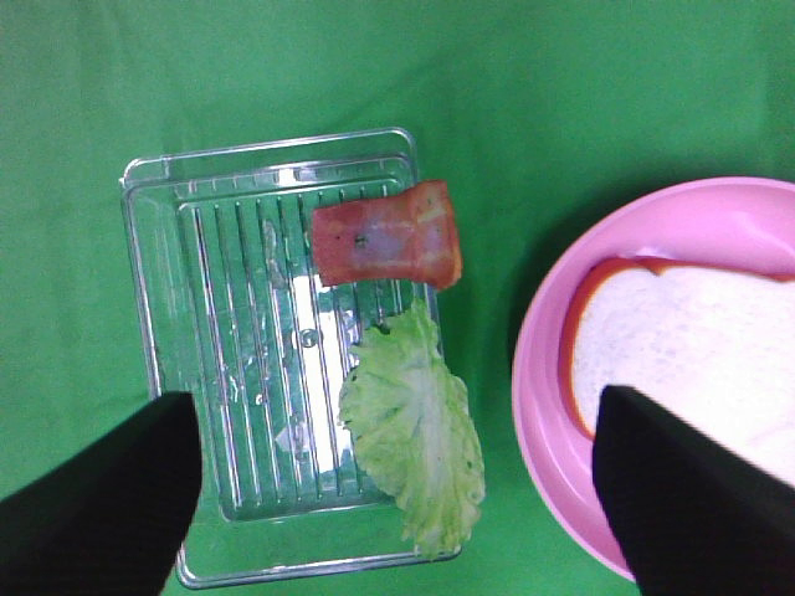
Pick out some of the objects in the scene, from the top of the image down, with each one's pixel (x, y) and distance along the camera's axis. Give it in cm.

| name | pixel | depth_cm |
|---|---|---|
| pink bowl | [742, 222] | 30.8 |
| red meat slice | [413, 234] | 27.6 |
| clear plastic tray | [236, 312] | 32.5 |
| white bread slice | [713, 347] | 30.0 |
| green lettuce leaf | [413, 430] | 31.2 |

